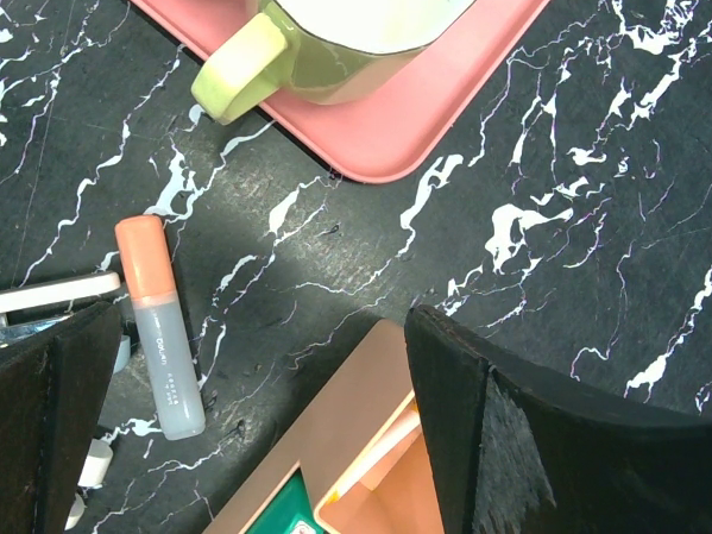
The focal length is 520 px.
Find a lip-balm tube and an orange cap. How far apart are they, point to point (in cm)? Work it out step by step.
Lip-balm tube: at (150, 283), depth ~ 25.9 cm
Orange cap: at (143, 249), depth ~ 25.8 cm
Difference in the image plane ~ 1.8 cm
Depth difference = 25.9 - 25.8 = 0.1 cm
Total distance = sqrt(difference in the image plane**2 + depth difference**2) = sqrt(1.8**2 + 0.1**2) = 1.8 cm
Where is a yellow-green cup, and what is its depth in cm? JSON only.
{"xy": [350, 17], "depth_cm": 16.6}
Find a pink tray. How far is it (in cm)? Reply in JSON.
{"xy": [375, 136], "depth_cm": 28.0}
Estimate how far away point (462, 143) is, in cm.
28.9
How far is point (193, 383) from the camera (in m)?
0.270
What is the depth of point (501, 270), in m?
0.295
